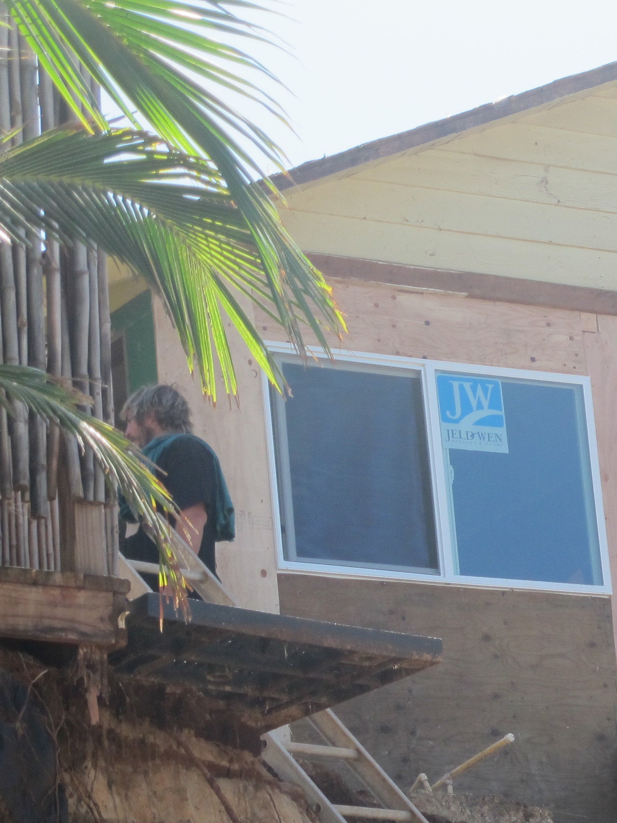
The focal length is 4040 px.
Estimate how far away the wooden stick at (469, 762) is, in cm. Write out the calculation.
Endpoints: (432, 790), (510, 732)
True size ≈ 36.8 cm
Size in the image = sqrt((510 - 432)^2 + (790 - 732)^2) = 97 px
Distance from the camera = focal length * true size / size in the image = 4040 * 36.8 / 97 = 1532.7 cm
